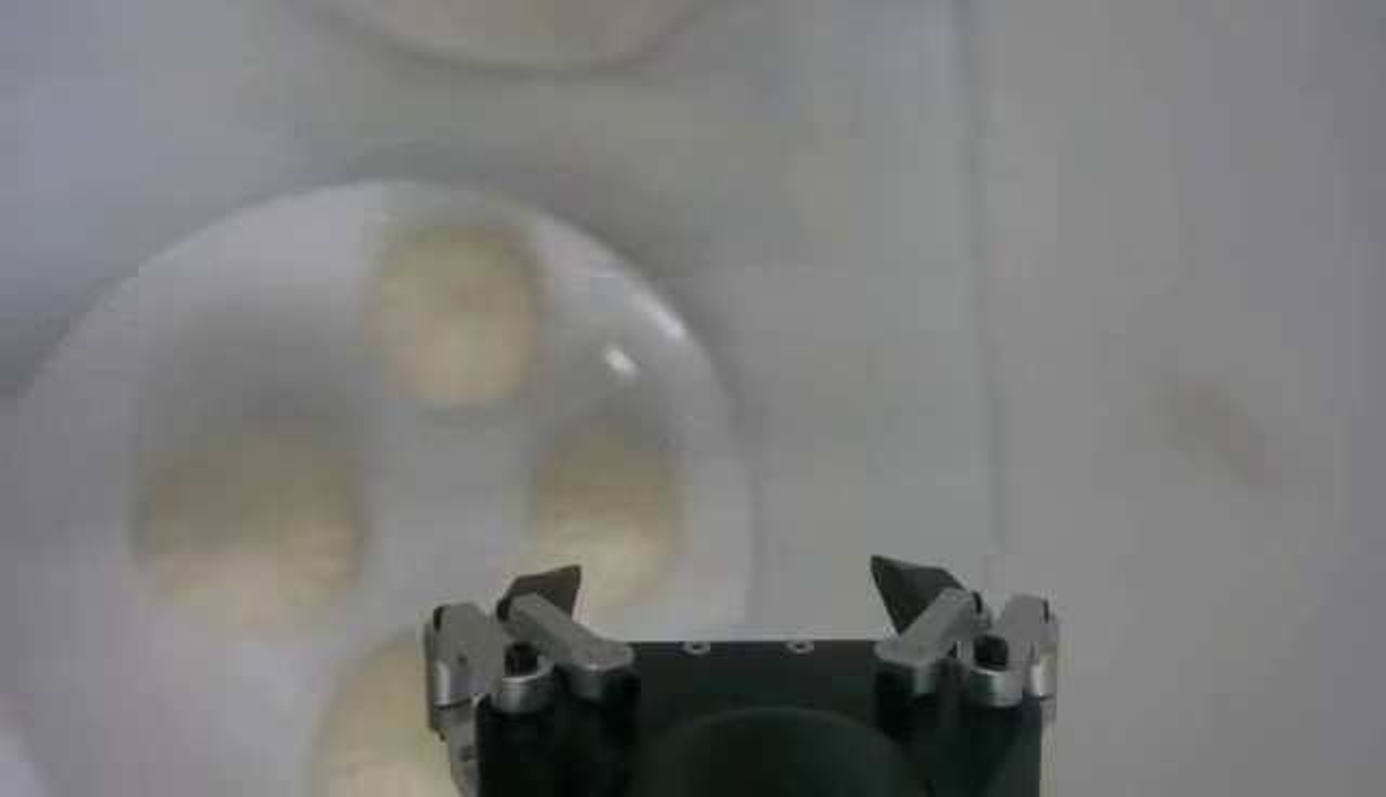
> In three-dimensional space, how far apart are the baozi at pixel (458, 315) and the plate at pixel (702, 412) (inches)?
approximately 5.2 inches
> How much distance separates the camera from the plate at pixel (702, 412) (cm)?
approximately 37.8 centimetres
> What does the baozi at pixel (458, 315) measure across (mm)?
approximately 75 millimetres
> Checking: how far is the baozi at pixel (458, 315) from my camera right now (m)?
approximately 0.342 metres
